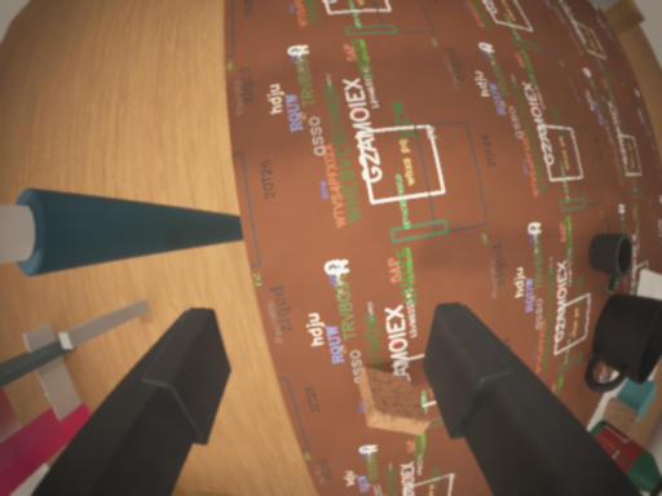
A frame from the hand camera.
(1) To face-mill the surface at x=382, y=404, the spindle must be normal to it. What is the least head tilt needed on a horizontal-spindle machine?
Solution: approximately 0 deg
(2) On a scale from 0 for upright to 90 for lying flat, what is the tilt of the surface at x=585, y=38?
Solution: approximately 90 deg
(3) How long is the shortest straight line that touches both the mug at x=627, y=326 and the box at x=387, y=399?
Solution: approximately 188 millimeters
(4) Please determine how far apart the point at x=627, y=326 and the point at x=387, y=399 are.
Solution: approximately 248 millimeters
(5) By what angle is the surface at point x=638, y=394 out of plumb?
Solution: approximately 1 deg
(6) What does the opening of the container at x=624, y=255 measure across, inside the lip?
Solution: approximately 32 millimeters
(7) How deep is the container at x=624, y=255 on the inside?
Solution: approximately 33 millimeters
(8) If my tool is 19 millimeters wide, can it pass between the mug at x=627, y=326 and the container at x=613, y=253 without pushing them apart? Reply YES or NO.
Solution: YES
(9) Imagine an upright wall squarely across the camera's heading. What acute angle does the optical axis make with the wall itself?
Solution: approximately 4 deg
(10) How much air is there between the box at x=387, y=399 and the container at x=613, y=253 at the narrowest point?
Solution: approximately 205 millimeters
